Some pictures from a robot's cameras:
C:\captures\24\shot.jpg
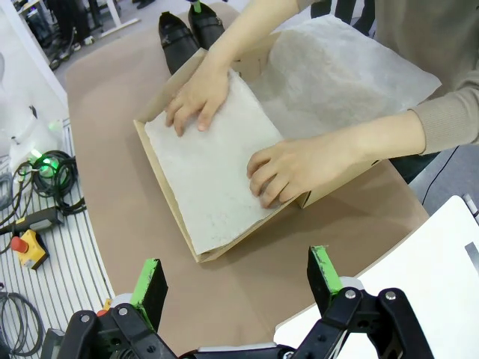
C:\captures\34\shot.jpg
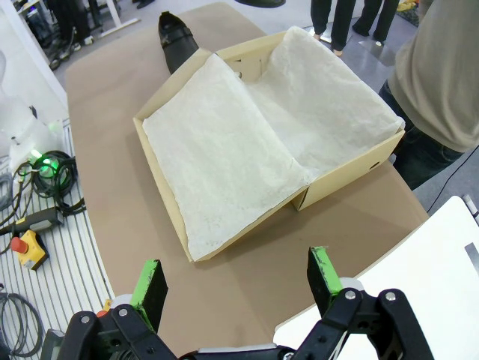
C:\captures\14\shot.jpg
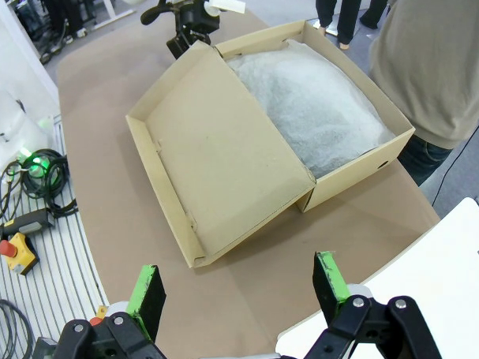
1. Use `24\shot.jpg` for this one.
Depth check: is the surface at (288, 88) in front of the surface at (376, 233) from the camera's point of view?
no
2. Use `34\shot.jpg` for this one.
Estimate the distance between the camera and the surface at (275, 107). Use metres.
roughly 0.576 metres
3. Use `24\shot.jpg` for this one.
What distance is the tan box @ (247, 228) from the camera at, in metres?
roughly 0.407 metres
